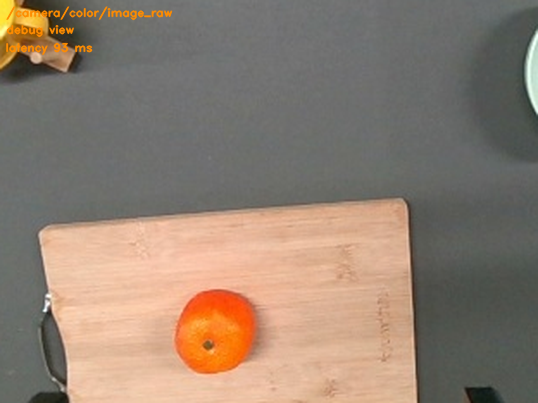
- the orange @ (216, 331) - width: 6.9 centimeters
